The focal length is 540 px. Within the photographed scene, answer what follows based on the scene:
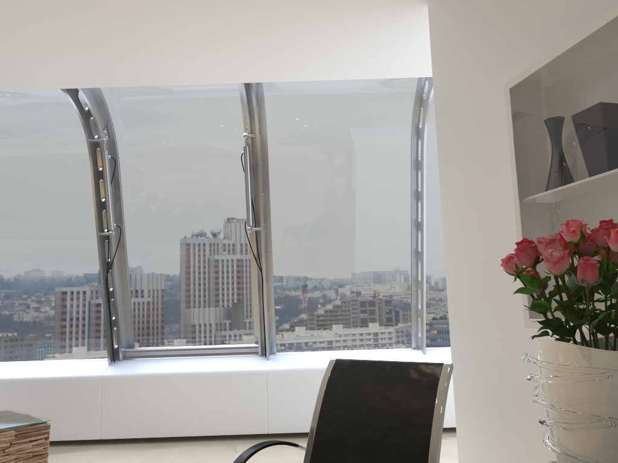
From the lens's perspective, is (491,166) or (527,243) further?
(491,166)

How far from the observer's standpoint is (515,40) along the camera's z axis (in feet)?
7.41

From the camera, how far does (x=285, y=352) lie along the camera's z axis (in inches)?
218

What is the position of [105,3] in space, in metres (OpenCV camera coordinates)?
(-1.12, -1.25, 2.95)

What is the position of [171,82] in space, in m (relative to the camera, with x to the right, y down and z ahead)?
(-1.03, -1.11, 4.00)

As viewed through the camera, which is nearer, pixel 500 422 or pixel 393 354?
pixel 500 422

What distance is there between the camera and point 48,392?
196 inches

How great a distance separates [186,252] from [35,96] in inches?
77.8

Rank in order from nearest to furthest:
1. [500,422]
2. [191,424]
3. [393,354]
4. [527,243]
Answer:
[527,243], [500,422], [191,424], [393,354]

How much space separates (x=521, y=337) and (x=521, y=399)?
0.25 m

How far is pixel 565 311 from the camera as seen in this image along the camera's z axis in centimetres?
121

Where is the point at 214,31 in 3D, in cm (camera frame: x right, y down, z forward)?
(-58, -123, 327)

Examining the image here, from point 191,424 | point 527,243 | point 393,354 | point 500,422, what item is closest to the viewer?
point 527,243

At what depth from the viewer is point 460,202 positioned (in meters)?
2.71

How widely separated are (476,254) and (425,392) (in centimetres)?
72

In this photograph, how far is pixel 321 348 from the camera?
18.2 ft

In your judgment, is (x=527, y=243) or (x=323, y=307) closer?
(x=527, y=243)

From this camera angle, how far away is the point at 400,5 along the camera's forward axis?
3.05m

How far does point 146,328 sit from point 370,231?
2.49m

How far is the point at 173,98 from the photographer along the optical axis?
16.1ft

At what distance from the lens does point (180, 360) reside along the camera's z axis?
529 cm

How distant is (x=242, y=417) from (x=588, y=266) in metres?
4.34

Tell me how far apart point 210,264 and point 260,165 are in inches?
46.6
